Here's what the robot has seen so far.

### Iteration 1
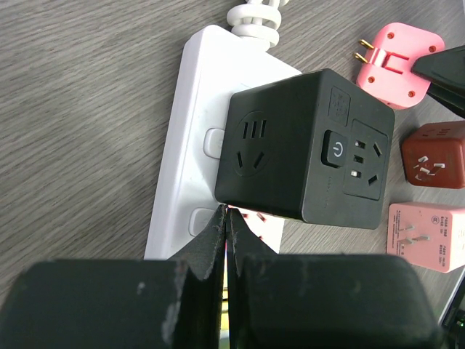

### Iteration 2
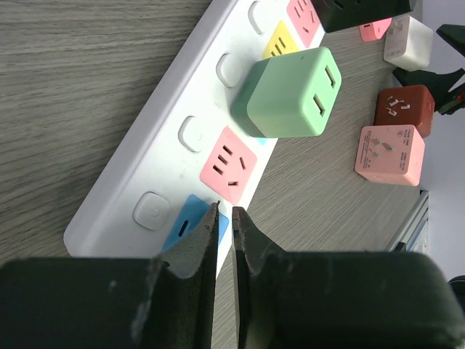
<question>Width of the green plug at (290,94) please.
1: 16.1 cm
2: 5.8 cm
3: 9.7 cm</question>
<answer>2</answer>
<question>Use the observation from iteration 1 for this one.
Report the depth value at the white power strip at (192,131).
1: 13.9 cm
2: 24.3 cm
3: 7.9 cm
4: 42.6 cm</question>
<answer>1</answer>
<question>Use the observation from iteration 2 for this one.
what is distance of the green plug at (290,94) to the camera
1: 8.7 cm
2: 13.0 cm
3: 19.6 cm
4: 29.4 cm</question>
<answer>2</answer>
